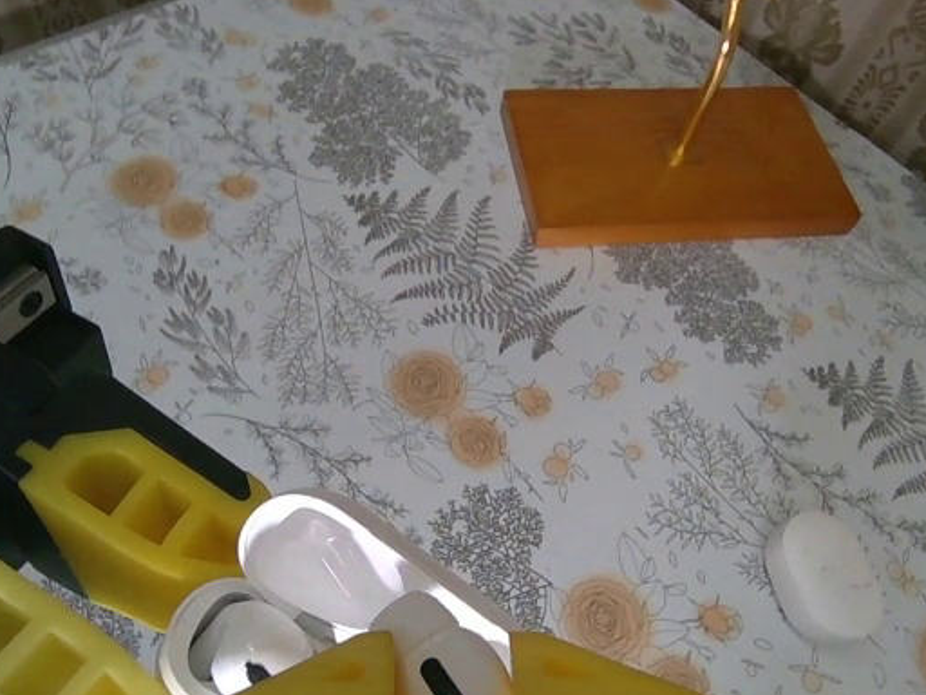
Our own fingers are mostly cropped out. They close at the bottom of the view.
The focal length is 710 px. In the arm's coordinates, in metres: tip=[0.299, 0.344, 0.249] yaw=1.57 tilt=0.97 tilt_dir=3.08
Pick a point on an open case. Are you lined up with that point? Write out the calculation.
Open case: at (311, 556)
Spot straight below the gripper: (451, 670)
Gap right in the picture ≈ -0.021 m
Gap up in the picture ≈ 0.021 m
Picture right, in the arm's axes = (cos(yaw), sin(yaw)) = (cos(1.57), sin(1.57)) = (0.001, 1.000)
Picture up, in the arm's axes = (-sin(yaw), cos(yaw)) = (-1.000, 0.001)
Move = gap right × picture right + gap up × picture up = -0.021 × (0.001, 1.000) + 0.021 × (-1.000, 0.001) = (-0.021, -0.021) m
Target = tip + move = (0.299, 0.344) + (-0.021, -0.021) = (0.278, 0.323) m
Distance to move = √((-0.021)² + (-0.021)²) = 0.030 m
Lined up (within 0.02 m)? 0.030 ≥ 0.02, so no
